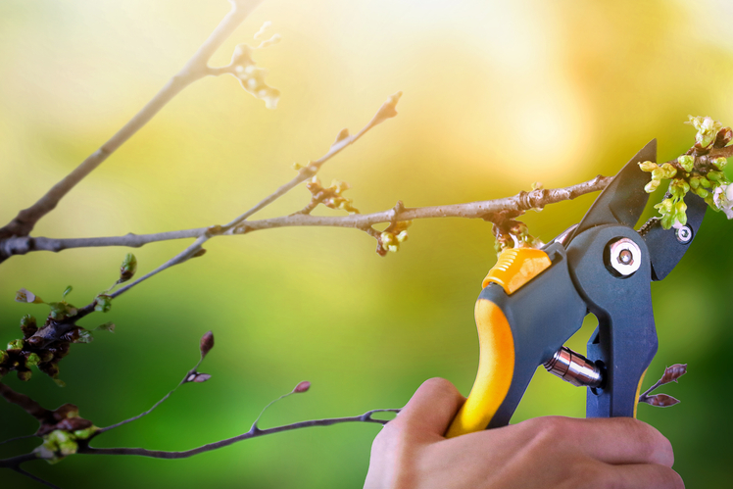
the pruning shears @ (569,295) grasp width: 3 in
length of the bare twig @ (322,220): 11 in
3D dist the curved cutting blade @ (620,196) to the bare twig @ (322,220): 5 in
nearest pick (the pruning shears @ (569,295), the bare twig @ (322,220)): the pruning shears
